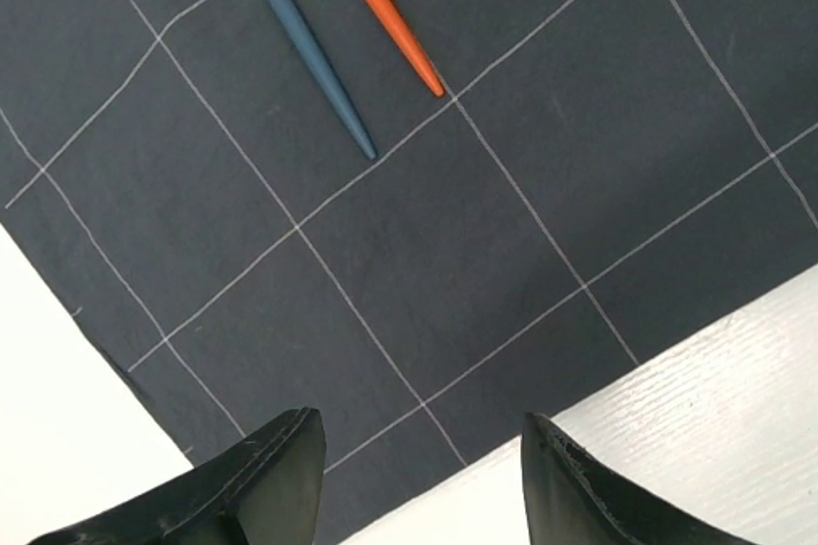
Would the gripper still be short of the blue stick at (x=286, y=10) after advancing 10cm in the direction it points? Answer in JSON. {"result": true}
Are the gripper and the blue stick at (x=286, y=10) aligned to within 4cm? Answer in JSON. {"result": false}
Find: distance between gripper tips and the orange stick at (x=408, y=47). (Unit: centimeters) Answer in JSON. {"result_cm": 17.7}
